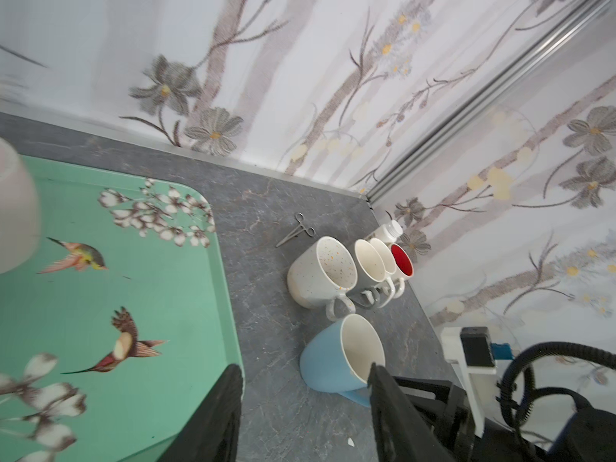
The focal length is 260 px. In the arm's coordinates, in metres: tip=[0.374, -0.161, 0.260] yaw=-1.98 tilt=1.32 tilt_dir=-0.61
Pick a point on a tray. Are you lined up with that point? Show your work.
Tray: at (19, 315)
Where the gripper would land, going straight down: (139, 455)
Gap right in the image ≈ -0.133 m
Gap up in the image ≈ 0.083 m
Image right, in the arm's axes = (cos(yaw), sin(yaw)) = (cos(-1.98), sin(-1.98)) = (-0.398, -0.917)
Image up, in the arm's axes = (-sin(yaw), cos(yaw)) = (0.917, -0.398)
Move = gap right * image right + gap up * image up = -0.133 * (-0.398, -0.917) + 0.083 * (0.917, -0.398) = (0.129, 0.089) m
Target = tip + move = (0.374, -0.161) + (0.129, 0.089) = (0.503, -0.072) m
Length of the move = sqrt(0.129^2 + 0.089^2) = 0.157 m
Lined up (within 0.02 m)? 0.157 >= 0.02, so no
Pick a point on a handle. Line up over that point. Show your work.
Handle: at (342, 297)
Where the gripper would land, going straight down: (139, 455)
Gap right in the image ≈ 0.197 m
Gap up in the image ≈ 0.180 m
Image right, in the arm's axes = (cos(yaw), sin(yaw)) = (cos(-1.98), sin(-1.98)) = (-0.398, -0.917)
Image up, in the arm's axes = (-sin(yaw), cos(yaw)) = (0.917, -0.398)
Move = gap right * image right + gap up * image up = 0.197 * (-0.398, -0.917) + 0.180 * (0.917, -0.398) = (0.087, -0.252) m
Target = tip + move = (0.374, -0.161) + (0.087, -0.252) = (0.461, -0.413) m
Length of the move = sqrt(0.087^2 + (-0.252)^2) = 0.267 m
Lined up to begin with (within 0.02 m)? 0.267 >= 0.02, so no
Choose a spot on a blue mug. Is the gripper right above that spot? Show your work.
Blue mug: at (340, 355)
Where the gripper would land, going straight down: (139, 455)
Gap right in the image ≈ 0.166 m
Gap up in the image ≈ 0.088 m
Image right, in the arm's axes = (cos(yaw), sin(yaw)) = (cos(-1.98), sin(-1.98)) = (-0.398, -0.917)
Image up, in the arm's axes = (-sin(yaw), cos(yaw)) = (0.917, -0.398)
Move = gap right * image right + gap up * image up = 0.166 * (-0.398, -0.917) + 0.088 * (0.917, -0.398) = (0.015, -0.187) m
Target = tip + move = (0.374, -0.161) + (0.015, -0.187) = (0.389, -0.348) m
Length of the move = sqrt(0.015^2 + (-0.187)^2) = 0.188 m
Lined up (within 0.02 m)? 0.188 >= 0.02, so no
